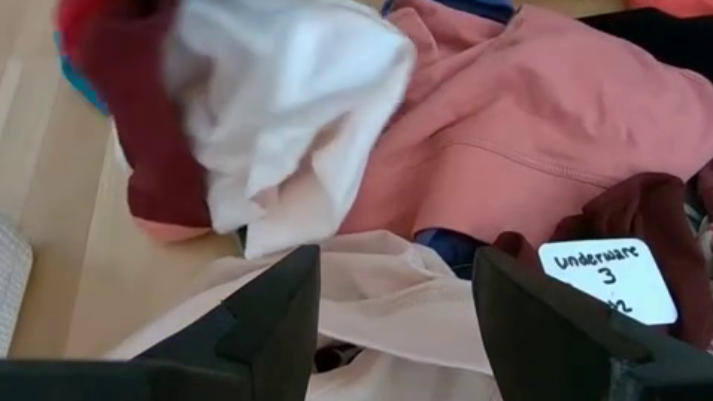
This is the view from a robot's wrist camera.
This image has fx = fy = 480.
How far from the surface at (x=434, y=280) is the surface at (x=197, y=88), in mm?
approx. 135 millimeters
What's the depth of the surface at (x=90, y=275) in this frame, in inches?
approx. 11 inches
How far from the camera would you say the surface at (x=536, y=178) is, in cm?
approx. 23 centimeters
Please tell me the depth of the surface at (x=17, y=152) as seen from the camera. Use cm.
approx. 32 centimeters
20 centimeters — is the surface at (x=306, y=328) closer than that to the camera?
yes
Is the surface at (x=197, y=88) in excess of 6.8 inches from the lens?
yes
